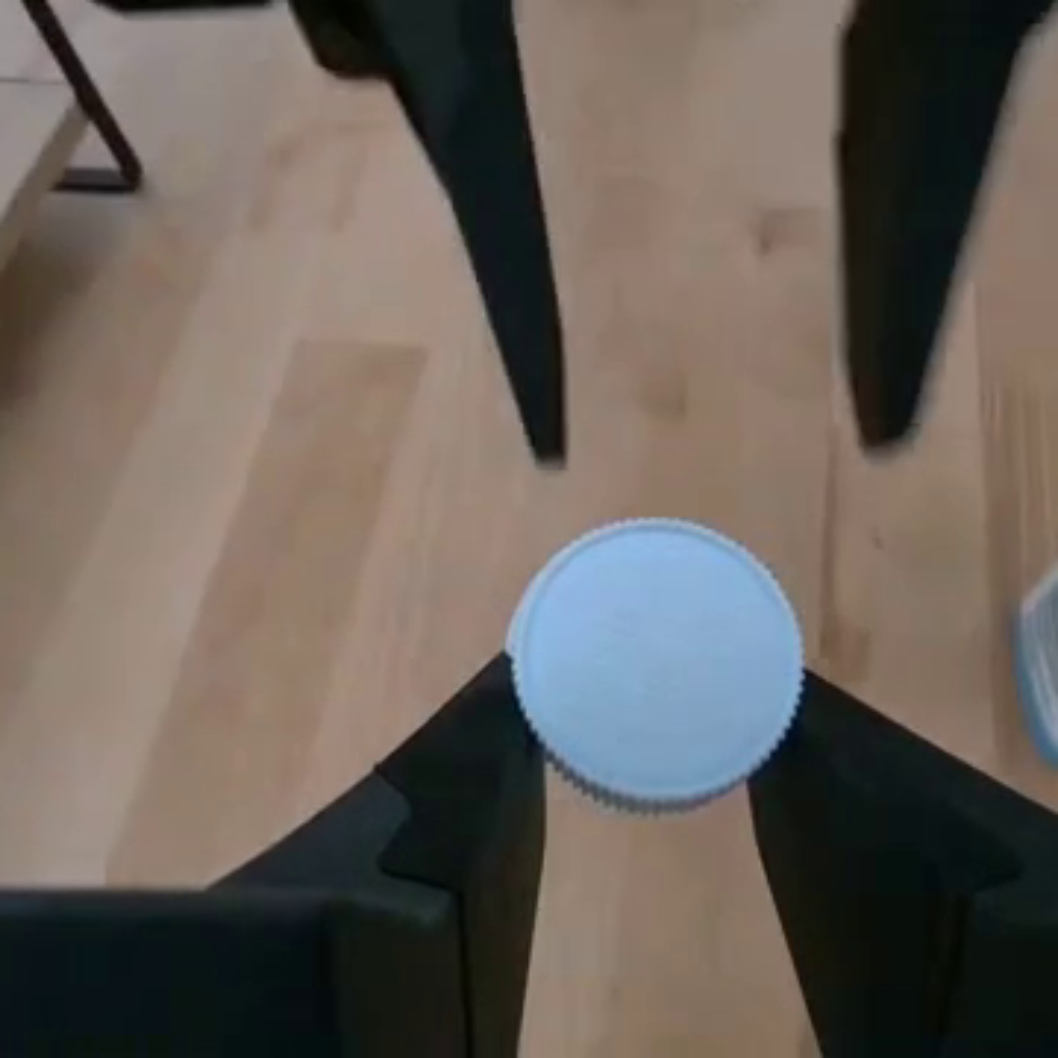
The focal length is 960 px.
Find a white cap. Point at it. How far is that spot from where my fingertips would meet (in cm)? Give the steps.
Where the fingertips would meet: at (642, 705), depth ≈ 11.0 cm
White cap: at (656, 662), depth ≈ 8.3 cm
Forward = object depth − fingertip depth = 8.3 − 11.0 = -2.7 cm
Right of the fingertips ≈ -0.1 cm
Down from the fingertips ≈ -0.8 cm
Distance = √(forward² + right² + down²) = √((-2.7)² + (-0.1)² + (-0.8)²) = 2.8 cm
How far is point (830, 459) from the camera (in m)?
0.301
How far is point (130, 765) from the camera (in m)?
0.273
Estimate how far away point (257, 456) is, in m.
0.322
